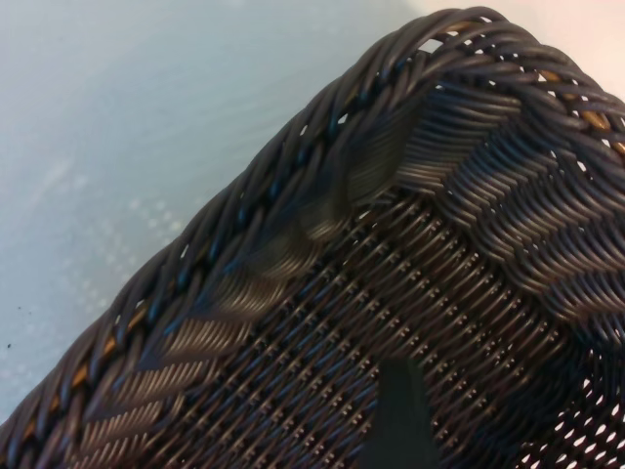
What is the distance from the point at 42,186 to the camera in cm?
19.4

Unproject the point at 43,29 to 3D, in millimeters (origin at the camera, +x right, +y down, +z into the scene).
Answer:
(-102, -71, 189)

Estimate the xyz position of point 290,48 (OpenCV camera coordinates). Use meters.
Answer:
(-0.011, -0.067, 0.196)

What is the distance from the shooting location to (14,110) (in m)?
0.191

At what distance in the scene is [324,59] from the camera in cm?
19.8

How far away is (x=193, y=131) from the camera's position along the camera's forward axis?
197 mm

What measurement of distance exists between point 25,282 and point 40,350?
0.090ft

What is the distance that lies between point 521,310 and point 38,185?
201 mm

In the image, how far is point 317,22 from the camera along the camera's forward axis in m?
0.197

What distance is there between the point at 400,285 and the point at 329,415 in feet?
0.207

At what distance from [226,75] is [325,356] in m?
0.120

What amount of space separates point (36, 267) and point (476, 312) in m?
0.178

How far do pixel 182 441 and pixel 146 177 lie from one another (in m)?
0.109

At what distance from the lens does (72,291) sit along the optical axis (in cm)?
20.0

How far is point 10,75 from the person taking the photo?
0.621 feet

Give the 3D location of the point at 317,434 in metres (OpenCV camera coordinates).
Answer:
(0.000, 0.090, 0.215)

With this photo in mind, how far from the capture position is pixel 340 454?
217 millimetres

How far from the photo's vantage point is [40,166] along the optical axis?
0.635 ft
